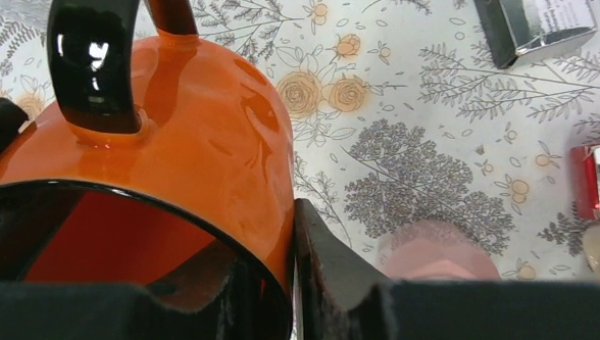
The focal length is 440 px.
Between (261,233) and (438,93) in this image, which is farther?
(438,93)

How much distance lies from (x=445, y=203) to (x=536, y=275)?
0.077 metres

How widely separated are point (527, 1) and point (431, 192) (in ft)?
0.467

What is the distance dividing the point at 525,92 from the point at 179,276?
1.017 ft

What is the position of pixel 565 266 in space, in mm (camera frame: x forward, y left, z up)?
(312, -182, -66)

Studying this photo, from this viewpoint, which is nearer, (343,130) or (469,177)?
(469,177)

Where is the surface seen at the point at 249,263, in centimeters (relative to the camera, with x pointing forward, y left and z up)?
(9.4, 1.1, -2.0)

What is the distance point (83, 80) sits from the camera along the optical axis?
0.245 feet

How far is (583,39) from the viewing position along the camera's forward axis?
0.933ft

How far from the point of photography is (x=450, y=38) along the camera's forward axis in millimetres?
333

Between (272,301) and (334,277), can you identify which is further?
(272,301)

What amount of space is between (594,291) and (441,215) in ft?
1.013

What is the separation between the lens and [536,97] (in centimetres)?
31.8

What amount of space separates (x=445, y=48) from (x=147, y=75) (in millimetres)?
278

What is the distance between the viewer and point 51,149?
8.7cm

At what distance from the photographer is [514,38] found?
0.284 meters

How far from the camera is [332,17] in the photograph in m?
0.355

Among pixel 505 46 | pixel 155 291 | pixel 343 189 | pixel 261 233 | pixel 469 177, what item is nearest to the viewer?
pixel 155 291

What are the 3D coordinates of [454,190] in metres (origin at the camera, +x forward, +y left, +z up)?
(0.330, -0.113, -0.015)

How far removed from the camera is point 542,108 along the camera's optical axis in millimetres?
317

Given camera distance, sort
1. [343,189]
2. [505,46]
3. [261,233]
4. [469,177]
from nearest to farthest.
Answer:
[261,233] → [505,46] → [469,177] → [343,189]

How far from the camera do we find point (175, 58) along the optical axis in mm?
118
